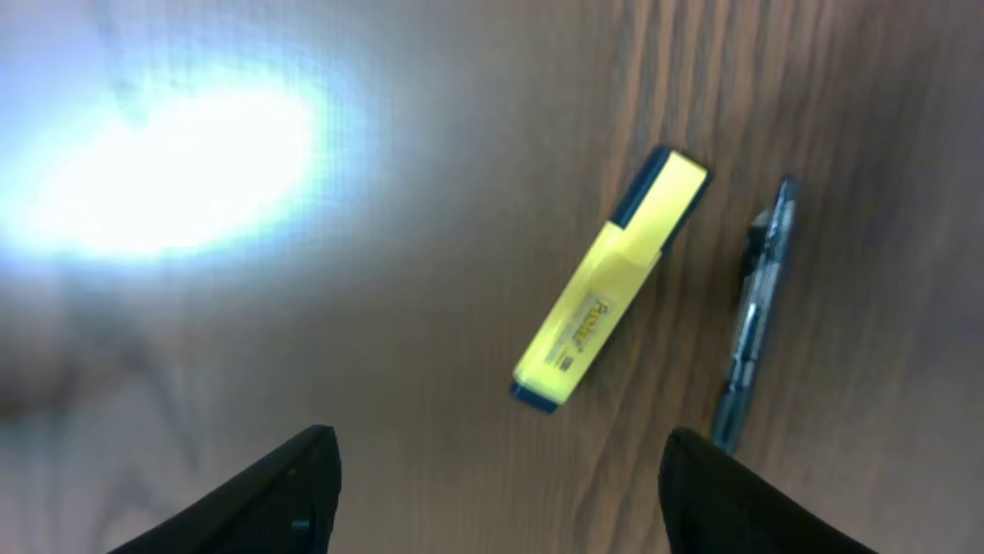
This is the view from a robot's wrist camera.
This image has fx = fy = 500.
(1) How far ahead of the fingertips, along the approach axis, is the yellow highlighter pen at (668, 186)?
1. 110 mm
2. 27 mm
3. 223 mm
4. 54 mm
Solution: 1
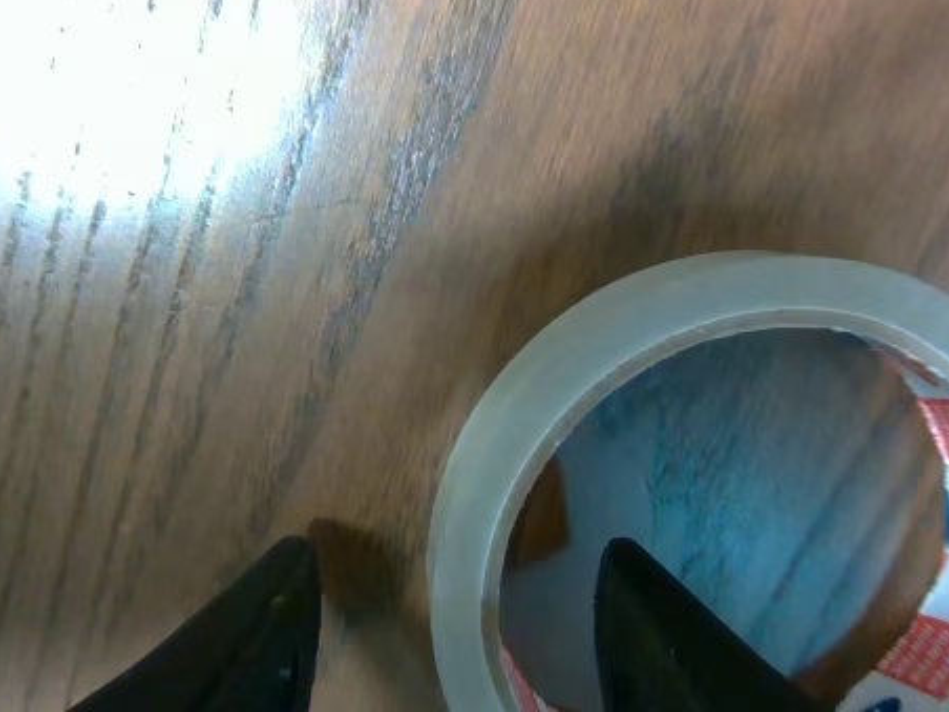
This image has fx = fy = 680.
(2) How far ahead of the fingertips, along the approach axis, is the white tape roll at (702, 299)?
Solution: 10 mm
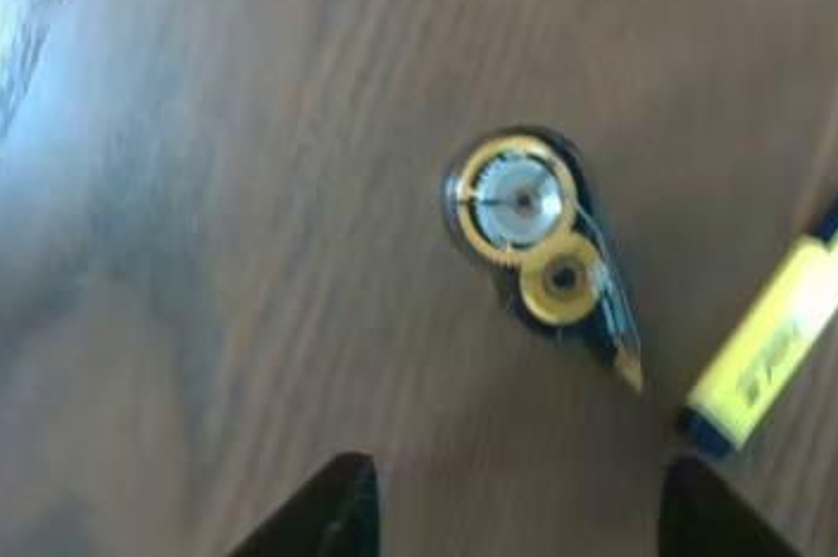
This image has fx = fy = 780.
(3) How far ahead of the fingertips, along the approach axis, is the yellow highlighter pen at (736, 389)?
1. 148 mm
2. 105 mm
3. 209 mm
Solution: 1
